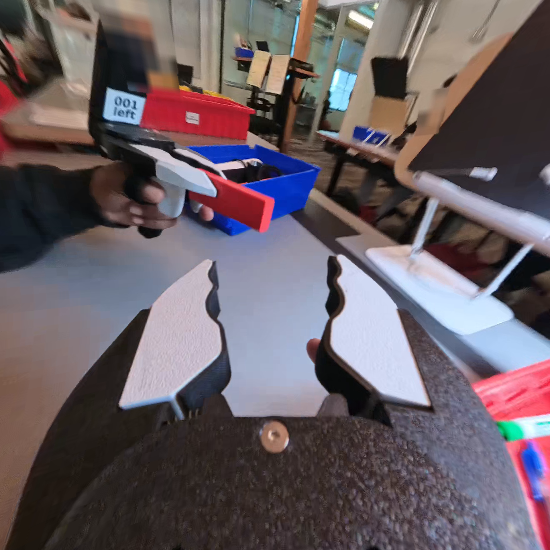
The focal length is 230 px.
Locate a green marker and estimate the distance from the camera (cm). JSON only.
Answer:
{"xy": [524, 428], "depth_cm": 22.2}

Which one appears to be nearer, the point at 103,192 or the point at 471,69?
the point at 103,192

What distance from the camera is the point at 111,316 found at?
0.846 ft

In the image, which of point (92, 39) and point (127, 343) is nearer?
point (127, 343)

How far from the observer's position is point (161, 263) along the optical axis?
0.340 m

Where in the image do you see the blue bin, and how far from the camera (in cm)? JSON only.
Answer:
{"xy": [282, 184], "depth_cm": 46.0}

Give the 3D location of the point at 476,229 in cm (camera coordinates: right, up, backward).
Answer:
(261.0, 58.8, -298.9)

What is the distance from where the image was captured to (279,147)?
3.279 metres

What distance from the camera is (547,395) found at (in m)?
0.266

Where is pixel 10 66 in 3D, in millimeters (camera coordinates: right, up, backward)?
(-2685, 2117, -2345)

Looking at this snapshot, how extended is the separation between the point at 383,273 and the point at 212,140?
0.718 metres

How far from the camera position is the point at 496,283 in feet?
1.186

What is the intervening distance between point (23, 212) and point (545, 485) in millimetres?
581

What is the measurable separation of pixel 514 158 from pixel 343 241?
0.272 meters

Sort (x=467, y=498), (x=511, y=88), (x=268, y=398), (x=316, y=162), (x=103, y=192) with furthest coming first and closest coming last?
(x=316, y=162), (x=511, y=88), (x=103, y=192), (x=268, y=398), (x=467, y=498)

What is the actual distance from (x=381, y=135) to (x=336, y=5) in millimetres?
4437

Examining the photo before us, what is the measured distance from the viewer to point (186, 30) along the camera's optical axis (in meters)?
4.881

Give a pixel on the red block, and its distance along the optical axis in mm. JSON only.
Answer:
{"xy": [238, 202], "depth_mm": 205}

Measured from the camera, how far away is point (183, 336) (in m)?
0.078

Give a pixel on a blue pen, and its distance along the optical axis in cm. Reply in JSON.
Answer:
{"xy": [532, 470], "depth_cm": 20.3}

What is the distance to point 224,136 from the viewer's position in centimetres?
85.5
